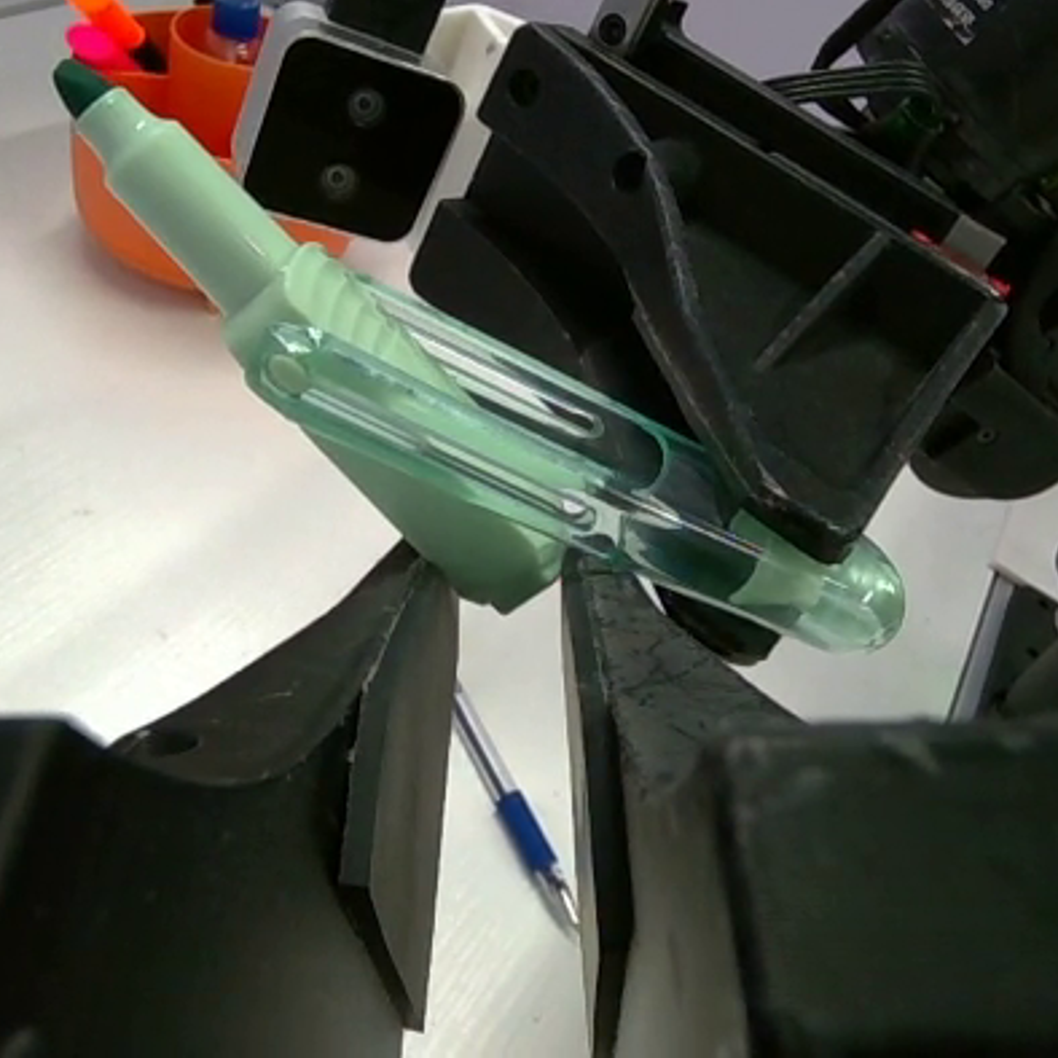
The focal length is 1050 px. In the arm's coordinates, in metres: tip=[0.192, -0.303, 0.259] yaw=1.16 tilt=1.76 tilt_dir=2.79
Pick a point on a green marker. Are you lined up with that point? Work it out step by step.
Green marker: at (492, 455)
Spot straight below the gripper: (508, 543)
Gap right in the image ~ -0.009 m
Gap up in the image ~ -0.013 m (as if seen from straight overhead; perspective puts the point's pixel above the landing spot)
Image right, in the arm's axes = (cos(yaw), sin(yaw)) = (cos(1.16), sin(1.16)) = (0.399, 0.917)
Image up, in the arm's axes = (-sin(yaw), cos(yaw)) = (-0.917, 0.399)
Move = gap right * image right + gap up * image up = -0.009 * (0.399, 0.917) + (-0.013) * (-0.917, 0.399) = (0.008, -0.013) m
New position = tip + move = (0.192, -0.303) + (0.008, -0.013) = (0.200, -0.316) m
Length of the move = sqrt(0.008**2 + (-0.013)**2) = 0.015 m
Lined up (within 0.02 m)? 0.015 < 0.02, so yes
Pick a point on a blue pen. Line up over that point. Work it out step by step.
Blue pen: at (516, 814)
Spot straight below the gripper: (508, 543)
Gap right in the image ~ 0.063 m
Gap up in the image ~ 0.101 m (as if seen from straight overhead; perspective puts the point's pixel below the landing spot)
Image right, in the arm's axes = (cos(yaw), sin(yaw)) = (cos(1.16), sin(1.16)) = (0.399, 0.917)
Image up, in the arm's axes = (-sin(yaw), cos(yaw)) = (-0.917, 0.399)
Move = gap right * image right + gap up * image up = 0.063 * (0.399, 0.917) + 0.101 * (-0.917, 0.399) = (-0.067, 0.098) m
New position = tip + move = (0.192, -0.303) + (-0.067, 0.098) = (0.125, -0.205) m
Length of the move = sqrt((-0.067)**2 + 0.098**2) = 0.119 m
Lined up already (within 0.02 m)? 0.119 >= 0.02, so no
